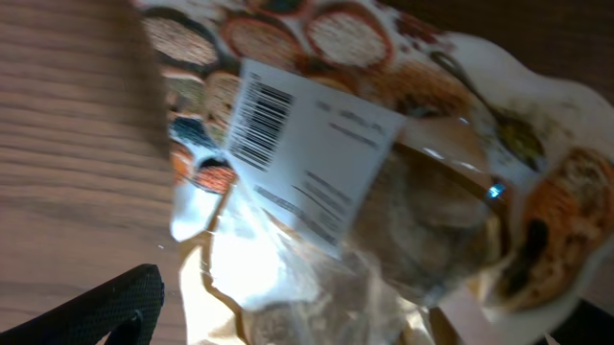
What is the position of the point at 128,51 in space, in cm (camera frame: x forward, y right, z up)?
(10.3, -6.0, 4.1)

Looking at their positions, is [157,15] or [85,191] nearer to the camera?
[157,15]

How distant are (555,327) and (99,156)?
15.3 cm

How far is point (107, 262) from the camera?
14.8 cm

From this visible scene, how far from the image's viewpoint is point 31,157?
0.12 meters

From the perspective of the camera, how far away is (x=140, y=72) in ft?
0.35

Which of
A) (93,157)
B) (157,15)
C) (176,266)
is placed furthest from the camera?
(176,266)

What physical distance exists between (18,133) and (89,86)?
40 millimetres

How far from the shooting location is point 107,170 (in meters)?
0.12

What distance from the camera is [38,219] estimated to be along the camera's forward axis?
13.9 centimetres

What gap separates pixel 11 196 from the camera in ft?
0.44

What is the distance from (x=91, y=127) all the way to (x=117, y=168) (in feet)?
0.06

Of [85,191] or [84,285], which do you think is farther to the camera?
[84,285]

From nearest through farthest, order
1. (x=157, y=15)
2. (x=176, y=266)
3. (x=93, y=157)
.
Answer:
(x=157, y=15) < (x=93, y=157) < (x=176, y=266)

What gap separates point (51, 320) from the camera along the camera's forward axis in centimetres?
6.0

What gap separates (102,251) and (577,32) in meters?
0.20

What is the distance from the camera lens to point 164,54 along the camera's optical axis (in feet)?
0.33

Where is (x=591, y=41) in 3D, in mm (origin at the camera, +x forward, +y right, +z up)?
(93, 85, 39)

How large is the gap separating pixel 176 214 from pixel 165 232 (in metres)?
0.02

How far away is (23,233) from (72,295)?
0.135 feet

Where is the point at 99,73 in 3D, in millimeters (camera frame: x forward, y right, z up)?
(107, -73, 35)

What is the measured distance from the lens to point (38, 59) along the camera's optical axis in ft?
0.35

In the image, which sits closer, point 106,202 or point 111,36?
point 111,36
